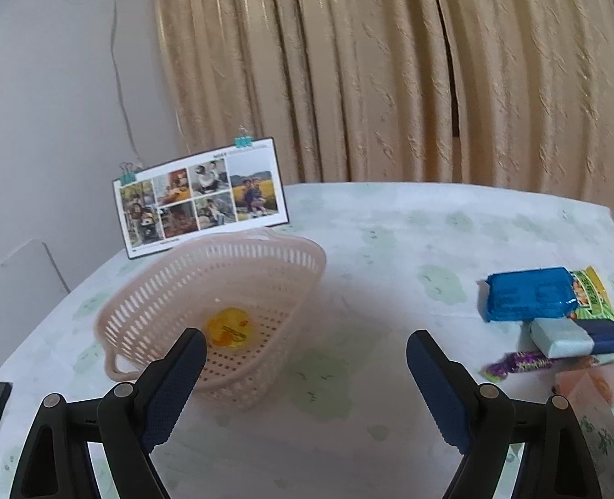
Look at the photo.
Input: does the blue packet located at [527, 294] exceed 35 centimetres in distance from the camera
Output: No
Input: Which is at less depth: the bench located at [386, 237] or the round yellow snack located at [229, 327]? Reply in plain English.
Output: The round yellow snack is closer to the camera.
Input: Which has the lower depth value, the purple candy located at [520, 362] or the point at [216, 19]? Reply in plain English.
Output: The purple candy located at [520, 362].
